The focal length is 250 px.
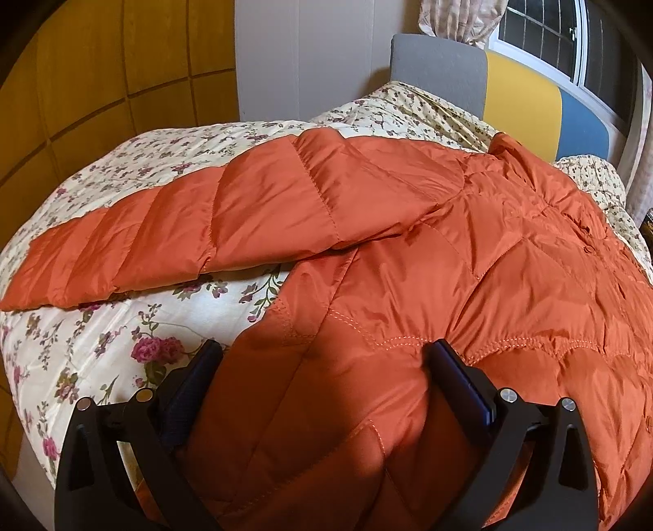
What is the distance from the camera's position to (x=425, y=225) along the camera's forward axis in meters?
0.142

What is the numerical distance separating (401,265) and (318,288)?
0.133 feet

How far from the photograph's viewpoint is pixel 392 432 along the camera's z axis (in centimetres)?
7.3

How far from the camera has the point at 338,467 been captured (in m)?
0.062

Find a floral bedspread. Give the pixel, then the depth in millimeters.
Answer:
[123, 335], 113 millimeters

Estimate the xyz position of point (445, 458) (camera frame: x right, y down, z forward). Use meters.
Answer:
(0.040, 0.062, 0.061)

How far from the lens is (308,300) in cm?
10.6

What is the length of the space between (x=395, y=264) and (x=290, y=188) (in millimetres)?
76

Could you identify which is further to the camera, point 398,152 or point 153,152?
point 153,152

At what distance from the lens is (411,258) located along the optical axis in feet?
0.387

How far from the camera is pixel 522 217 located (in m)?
0.162

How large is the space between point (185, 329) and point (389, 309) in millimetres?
105

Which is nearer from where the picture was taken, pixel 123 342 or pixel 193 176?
pixel 123 342

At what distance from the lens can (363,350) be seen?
0.089 metres

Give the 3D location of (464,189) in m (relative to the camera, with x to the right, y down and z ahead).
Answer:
(0.115, -0.071, 0.179)

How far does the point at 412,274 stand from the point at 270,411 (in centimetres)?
8.2

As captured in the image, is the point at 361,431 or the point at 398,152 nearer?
the point at 361,431

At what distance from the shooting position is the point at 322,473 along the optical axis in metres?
0.061
